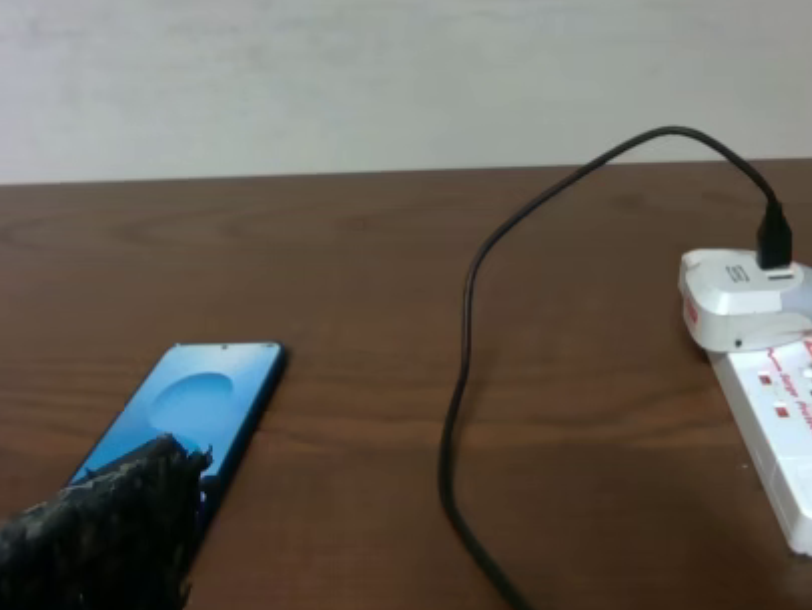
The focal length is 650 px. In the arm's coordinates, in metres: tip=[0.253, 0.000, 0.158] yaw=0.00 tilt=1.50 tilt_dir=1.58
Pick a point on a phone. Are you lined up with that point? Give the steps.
Phone: pixel (199, 400)
Going straight down, the gripper lands: below the image
Gap right in the image ≈ -0.174 m
Gap up in the image ≈ 0.199 m
Image right, in the arm's axes = (cos(yaw), sin(yaw)) = (cos(0.00), sin(0.00)) = (1.000, 0.000)
Image up, in the arm's axes = (-sin(yaw), cos(yaw)) = (0.000, 1.000)
Move = gap right · image right + gap up · image up = -0.174 · (1.000, 0.000) + 0.199 · (0.000, 1.000) = (-0.174, 0.199) m
Goal = tip + move = (0.253, 0.000) + (-0.174, 0.199) = (0.079, 0.199) m
Distance to move = √((-0.174)² + 0.199²) = 0.264 m
Lined up (within 0.02 m)? 0.264 ≥ 0.02, so no
